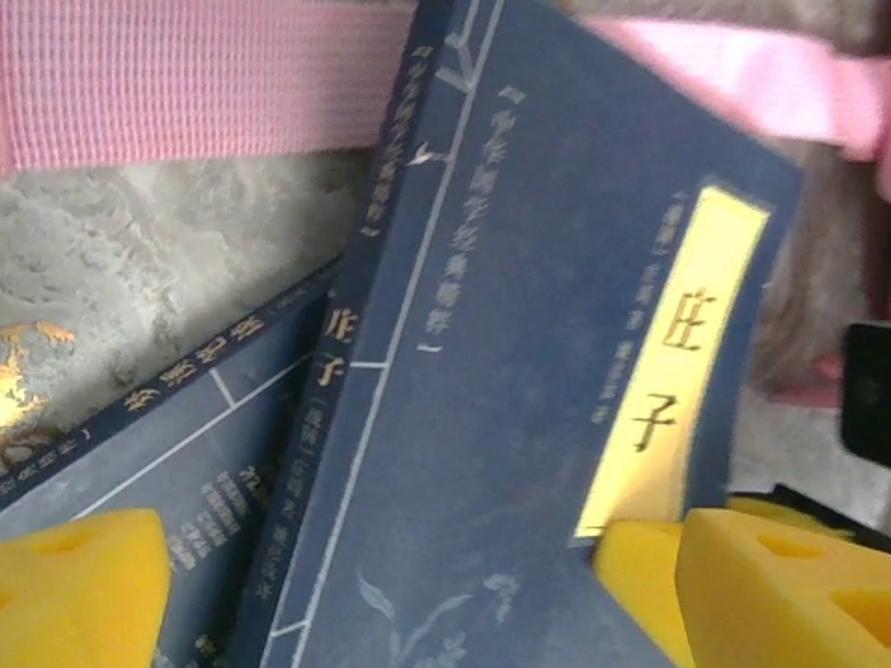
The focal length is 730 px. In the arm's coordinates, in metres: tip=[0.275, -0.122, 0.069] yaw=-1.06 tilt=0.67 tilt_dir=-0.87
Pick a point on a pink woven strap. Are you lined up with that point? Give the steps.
Pink woven strap: pixel (142, 71)
Going straight down, the gripper lands at: (252, 403)
Gap right in the image: about -0.010 m
Gap up in the image: about 0.057 m
Image right, in the arm's axes = (cos(yaw), sin(yaw)) = (cos(-1.06), sin(-1.06)) = (0.489, -0.872)
Image up, in the arm's axes = (-sin(yaw), cos(yaw)) = (0.872, 0.489)
Move = gap right * image right + gap up * image up = -0.010 * (0.489, -0.872) + 0.057 * (0.872, 0.489) = (0.045, 0.037) m
Target = tip + move = (0.275, -0.122) + (0.045, 0.037) = (0.320, -0.085) m
Distance to move = sqrt(0.045^2 + 0.037^2) = 0.058 m
Lined up (within 0.02 m)? 0.058 >= 0.02, so no
